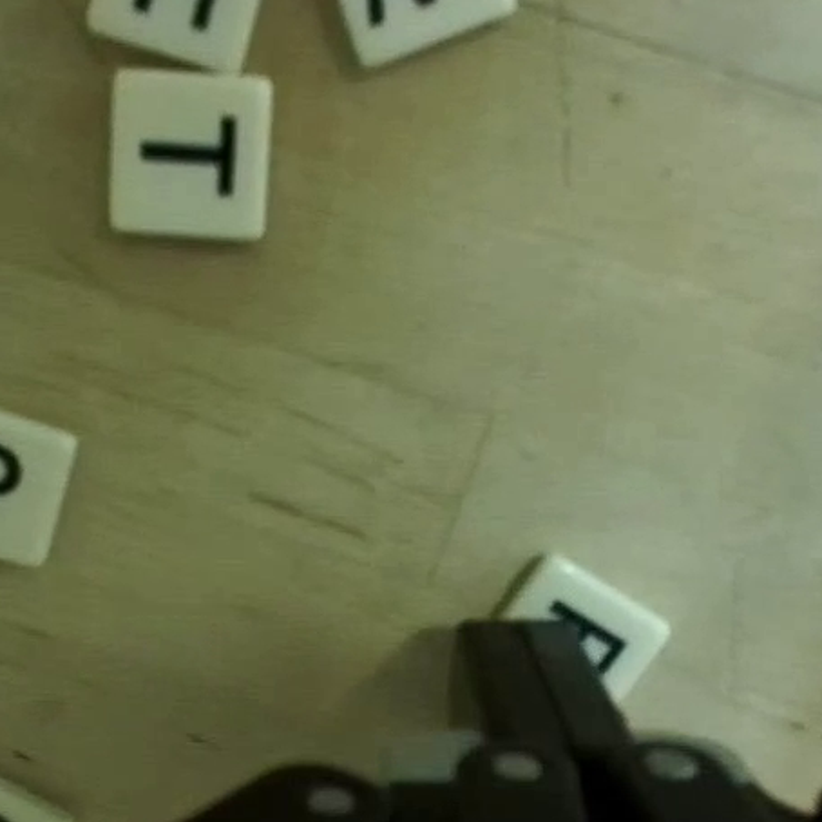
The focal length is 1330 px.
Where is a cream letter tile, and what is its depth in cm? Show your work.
Location: (634, 627)
Edges: (521, 576), (649, 667)
Size in pixels = sqrt((649 - 521)^2 + (667 - 576)^2) = 157 px
Actual size ≈ 2.1 cm
Depth = focal length * actual size / size in pixels = 1330 * 2.1 / 157 = 17.8 cm
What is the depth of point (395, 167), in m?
0.16
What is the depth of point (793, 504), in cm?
16.7
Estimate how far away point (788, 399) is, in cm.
16.3
